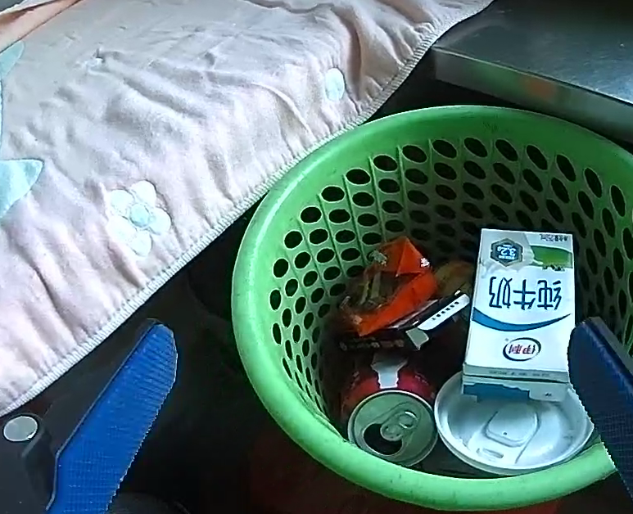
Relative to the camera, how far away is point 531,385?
0.858ft

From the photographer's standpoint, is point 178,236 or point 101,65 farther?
point 101,65

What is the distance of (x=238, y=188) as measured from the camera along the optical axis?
0.33 m

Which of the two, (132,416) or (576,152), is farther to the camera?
(576,152)

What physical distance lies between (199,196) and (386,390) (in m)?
0.16

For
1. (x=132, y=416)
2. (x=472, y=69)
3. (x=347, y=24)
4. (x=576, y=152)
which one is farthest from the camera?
(x=347, y=24)

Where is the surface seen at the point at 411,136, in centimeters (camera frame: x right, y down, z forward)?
(6.6, -8.4, 34.2)

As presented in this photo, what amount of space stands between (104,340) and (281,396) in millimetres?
138

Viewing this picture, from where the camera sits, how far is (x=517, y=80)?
1.045 feet

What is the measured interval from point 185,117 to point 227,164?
44 millimetres

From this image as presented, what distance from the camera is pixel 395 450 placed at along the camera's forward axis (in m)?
0.29

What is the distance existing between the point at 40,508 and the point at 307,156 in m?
0.29

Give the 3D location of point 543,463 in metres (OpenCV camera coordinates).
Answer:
(0.116, 0.115, 0.234)

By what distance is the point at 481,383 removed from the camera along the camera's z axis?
0.893ft

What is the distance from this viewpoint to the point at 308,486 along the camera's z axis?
419 mm

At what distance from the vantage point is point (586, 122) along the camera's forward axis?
30.2 centimetres

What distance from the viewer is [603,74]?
296mm
